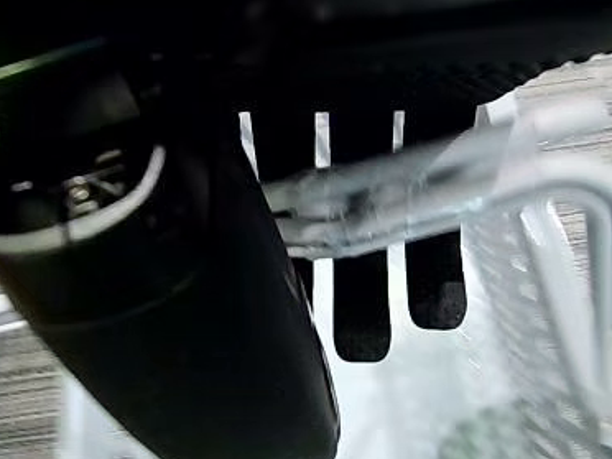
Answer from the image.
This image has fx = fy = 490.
Operator: closer one? the spot at [272, 268] / the spot at [329, 250]
Robot: the spot at [272, 268]
Operator: Estimate how far from the lens the spot at [221, 443] is.
Robot: roughly 3.0 inches
Operator: Depth of the spot at [272, 204] from the viewer?
Robot: roughly 3.8 inches
Operator: Distance from the spot at [369, 328] to the spot at [272, 204]?
Robot: roughly 1.7 inches
